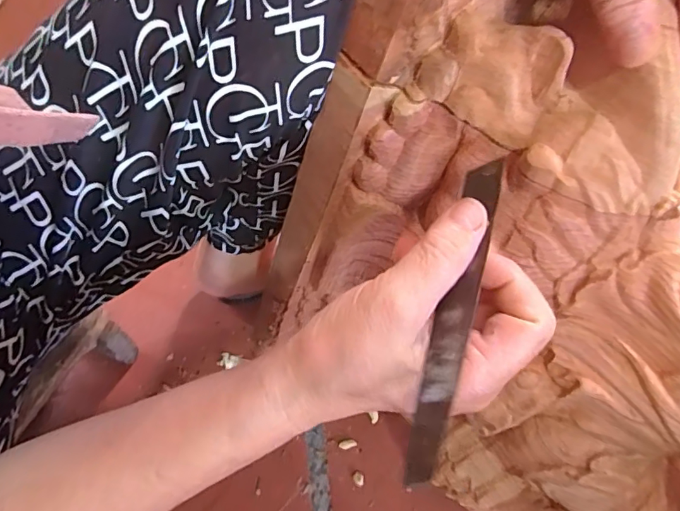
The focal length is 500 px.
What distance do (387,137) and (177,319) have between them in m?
0.44

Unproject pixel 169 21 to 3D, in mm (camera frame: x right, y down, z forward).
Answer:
(-84, -115, 248)

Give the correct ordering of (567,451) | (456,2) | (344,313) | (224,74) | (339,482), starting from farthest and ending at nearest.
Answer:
(339,482), (567,451), (224,74), (456,2), (344,313)

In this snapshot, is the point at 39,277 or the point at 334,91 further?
the point at 39,277

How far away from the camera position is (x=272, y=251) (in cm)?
49.6

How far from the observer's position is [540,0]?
268 mm

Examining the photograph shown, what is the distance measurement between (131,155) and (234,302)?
0.32 metres

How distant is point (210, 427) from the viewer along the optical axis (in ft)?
0.71

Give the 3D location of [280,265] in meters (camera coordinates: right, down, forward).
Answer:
(-0.047, 0.008, 0.393)

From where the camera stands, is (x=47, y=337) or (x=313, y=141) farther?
(x=47, y=337)

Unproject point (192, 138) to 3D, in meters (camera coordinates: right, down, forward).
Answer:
(-0.081, -0.064, 0.277)

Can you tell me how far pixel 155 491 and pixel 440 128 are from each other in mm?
217

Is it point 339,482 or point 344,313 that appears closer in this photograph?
point 344,313

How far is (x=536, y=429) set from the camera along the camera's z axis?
29.6cm

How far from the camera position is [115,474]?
22.6cm

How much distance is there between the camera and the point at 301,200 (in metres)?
0.34

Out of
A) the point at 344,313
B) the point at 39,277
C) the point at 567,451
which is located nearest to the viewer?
the point at 344,313

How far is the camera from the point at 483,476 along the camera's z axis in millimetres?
374

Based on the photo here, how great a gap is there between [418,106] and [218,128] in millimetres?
106

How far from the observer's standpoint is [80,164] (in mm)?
294

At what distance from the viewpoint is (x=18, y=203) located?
31.4cm

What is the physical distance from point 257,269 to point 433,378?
34.1 centimetres

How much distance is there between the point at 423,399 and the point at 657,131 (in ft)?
0.53
